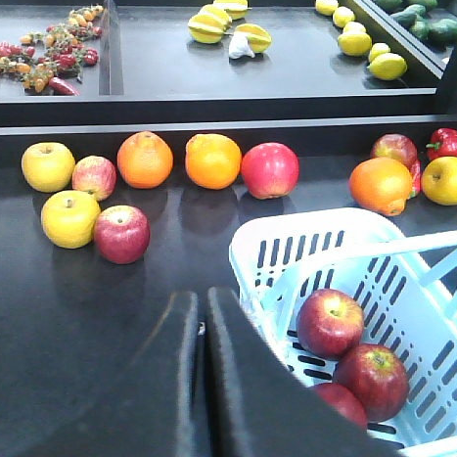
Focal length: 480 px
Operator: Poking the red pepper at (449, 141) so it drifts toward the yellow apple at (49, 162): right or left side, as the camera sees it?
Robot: Right
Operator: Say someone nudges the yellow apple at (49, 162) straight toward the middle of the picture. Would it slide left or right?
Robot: Right
